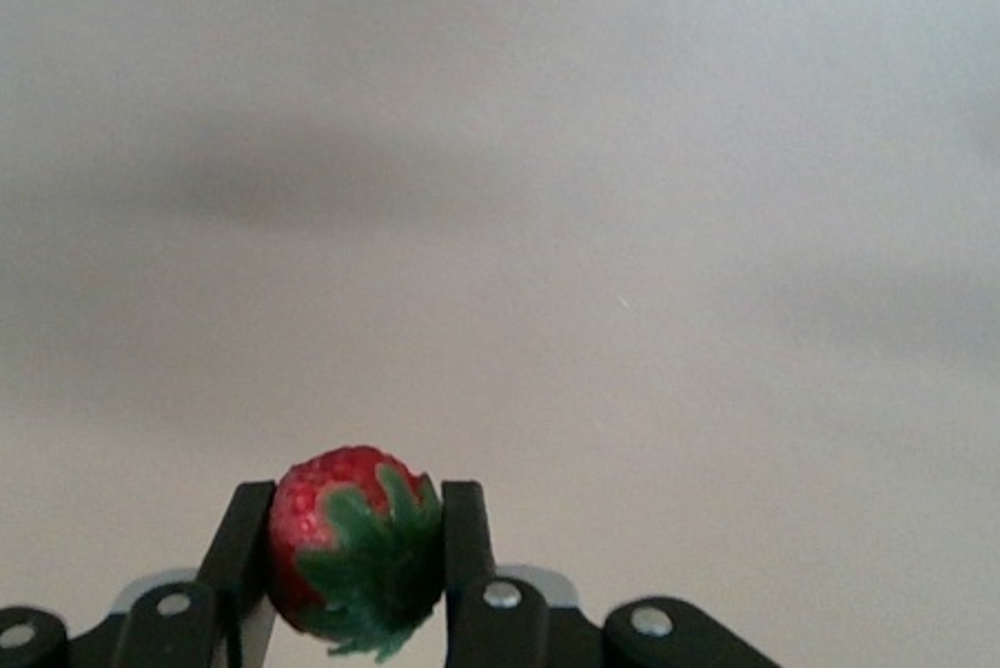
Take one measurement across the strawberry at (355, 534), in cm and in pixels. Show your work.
Actual size ≈ 3.2 cm
Opposite edges: (355, 447), (355, 651)
Size in pixels = 651 − 447 = 204 px
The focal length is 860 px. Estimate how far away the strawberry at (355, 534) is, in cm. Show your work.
Distance = focal length × actual size / size in pixels = 860 × 3.2 / 204 = 13.5 cm
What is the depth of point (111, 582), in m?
0.447
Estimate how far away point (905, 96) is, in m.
0.301
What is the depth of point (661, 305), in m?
0.345
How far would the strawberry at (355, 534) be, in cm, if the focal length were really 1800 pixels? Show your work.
Distance = focal length × actual size / size in pixels = 1800 × 3.2 / 204 = 28.2 cm
